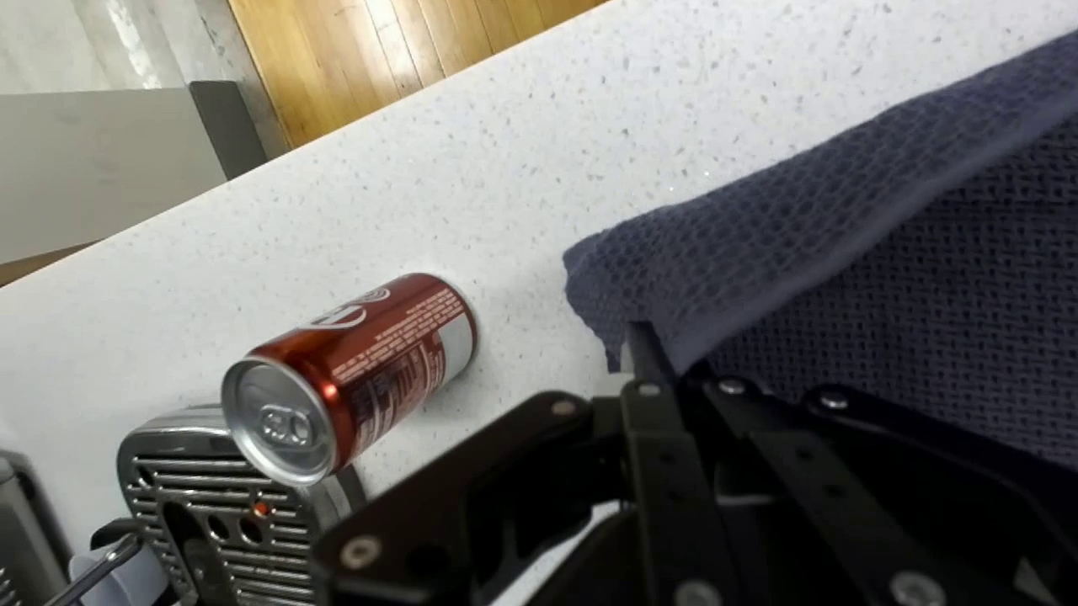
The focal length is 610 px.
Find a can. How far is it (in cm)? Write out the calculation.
Pixel: (363, 371)
Opposite edges: (236, 445), (468, 306)
Span in pixels = √((468 - 236)² + (445 - 306)²) = 270 px
True span ≈ 11.2 cm
Distance = focal length × true span / span in pixels = 610 × 11.2 / 270 = 25.3 cm
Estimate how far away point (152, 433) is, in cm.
38.4
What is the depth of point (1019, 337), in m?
0.21
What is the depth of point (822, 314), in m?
0.23
